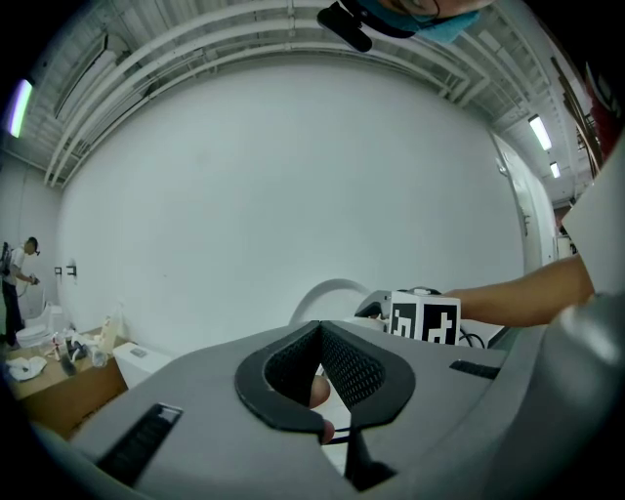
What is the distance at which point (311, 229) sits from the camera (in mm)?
519

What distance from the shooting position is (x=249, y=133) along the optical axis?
21.73 inches

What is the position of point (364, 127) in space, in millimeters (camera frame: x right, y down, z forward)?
(262, -611, 594)

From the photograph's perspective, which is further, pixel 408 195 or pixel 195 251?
pixel 408 195

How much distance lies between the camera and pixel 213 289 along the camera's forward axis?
0.48m

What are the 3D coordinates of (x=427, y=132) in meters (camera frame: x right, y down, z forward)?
(0.713, -0.729, 0.634)

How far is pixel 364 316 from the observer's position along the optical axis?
294 millimetres

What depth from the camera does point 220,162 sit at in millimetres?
529

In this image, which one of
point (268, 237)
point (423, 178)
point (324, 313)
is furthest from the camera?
point (423, 178)

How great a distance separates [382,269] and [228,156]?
2.595 feet

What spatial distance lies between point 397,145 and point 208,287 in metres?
1.07

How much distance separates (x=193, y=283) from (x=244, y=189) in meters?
0.42

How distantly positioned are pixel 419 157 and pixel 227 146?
37.28 inches

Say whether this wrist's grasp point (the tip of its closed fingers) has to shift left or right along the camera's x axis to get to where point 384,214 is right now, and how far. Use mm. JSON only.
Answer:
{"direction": "right", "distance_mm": 277}

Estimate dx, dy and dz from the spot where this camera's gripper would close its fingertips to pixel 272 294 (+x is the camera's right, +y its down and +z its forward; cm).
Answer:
(-14.4, 10.2, 37.9)

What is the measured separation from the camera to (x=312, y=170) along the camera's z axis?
54.5cm

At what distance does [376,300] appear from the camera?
0.26 m

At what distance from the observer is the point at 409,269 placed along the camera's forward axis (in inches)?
20.80

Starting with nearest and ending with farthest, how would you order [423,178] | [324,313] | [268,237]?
[324,313] < [268,237] < [423,178]

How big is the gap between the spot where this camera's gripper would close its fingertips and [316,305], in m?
0.37

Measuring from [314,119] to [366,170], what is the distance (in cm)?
36.6

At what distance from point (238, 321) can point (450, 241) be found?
3.232ft

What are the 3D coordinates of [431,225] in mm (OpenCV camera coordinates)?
(536, -110, 559)

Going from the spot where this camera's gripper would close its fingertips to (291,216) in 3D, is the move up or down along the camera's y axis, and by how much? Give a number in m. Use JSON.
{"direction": "up", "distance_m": 0.172}

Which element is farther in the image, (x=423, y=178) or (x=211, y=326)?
(x=423, y=178)

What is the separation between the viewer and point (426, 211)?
56.4 centimetres
